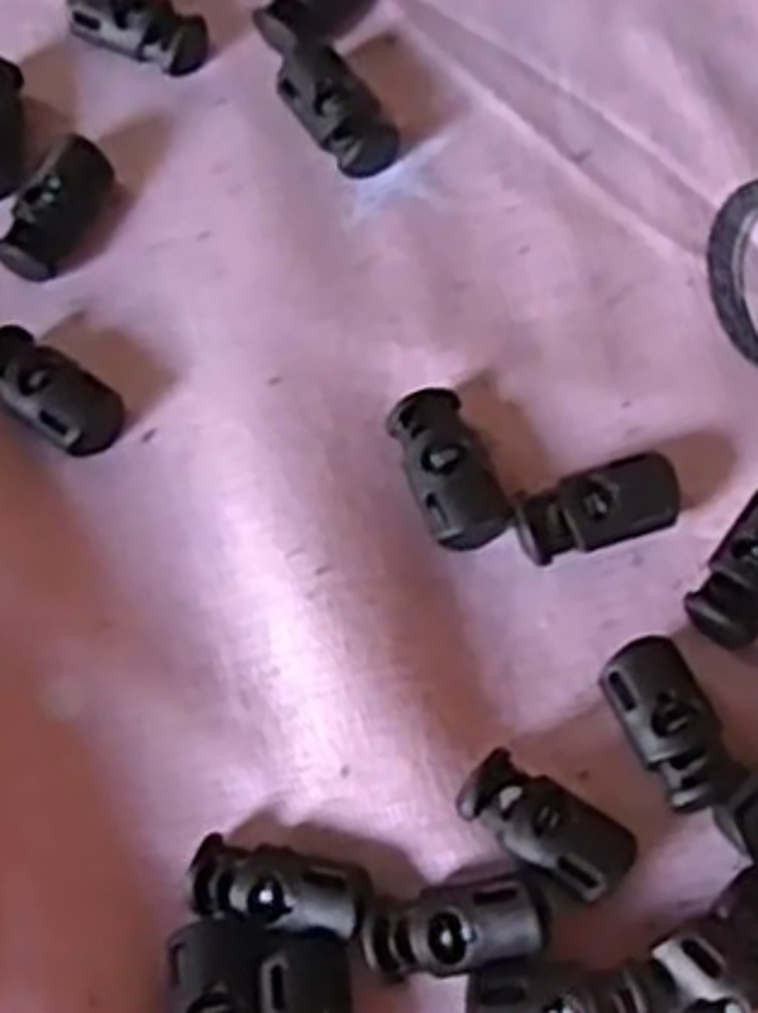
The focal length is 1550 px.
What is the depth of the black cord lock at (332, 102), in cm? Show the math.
Edges: (287, 47), (386, 172)
True size ~ 3.1 cm
Size in pixels = sqrt((386 - 287)**2 + (172 - 47)**2) = 159 px
Depth = focal length * true size / size in pixels = 1550 * 3.1 / 159 = 30.2 cm
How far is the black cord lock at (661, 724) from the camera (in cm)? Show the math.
Edges: (625, 645), (721, 803)
True size ~ 3.0 cm
Size in pixels = sqrt((721 - 625)**2 + (803 - 645)**2) = 185 px
Depth = focal length * true size / size in pixels = 1550 * 3.0 / 185 = 25.1 cm
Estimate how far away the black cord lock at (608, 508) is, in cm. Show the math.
Edges: (516, 534), (679, 483)
True size ~ 2.9 cm
Size in pixels = sqrt((679 - 516)**2 + (534 - 483)**2) = 171 px
Depth = focal length * true size / size in pixels = 1550 * 2.9 / 171 = 26.3 cm
